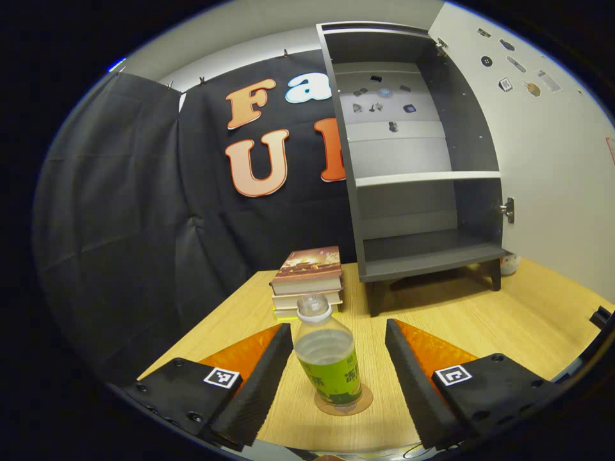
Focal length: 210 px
[request] Determine whether the grey cabinet @ column 414, row 257 or the surface at column 366, row 169 is closer to the camera.
[reply] The closer one is the grey cabinet @ column 414, row 257.
[request] How far does the surface at column 400, row 274 lie from the point of view of this shot?
[reply] Around 35.1 cm.
[request] Does the surface at column 318, row 276 or the surface at column 437, row 369 sit farther from the camera?
[reply] That's the surface at column 318, row 276.
[request] Is the surface at column 166, row 203 at a shallower depth than the surface at column 373, row 344? Yes or no?
[reply] no
[request] Distance between the surface at column 437, row 369 and the surface at column 166, row 203 please
[reply] About 101.7 cm.
[request] What is the depth value of the surface at column 259, row 252?
[reply] Roughly 94.1 cm.
[request] I need the actual distance from the surface at column 373, row 344 to the grey cabinet @ column 414, row 257, not the on-screen one.
[reply] Best guess: 23.3 cm.
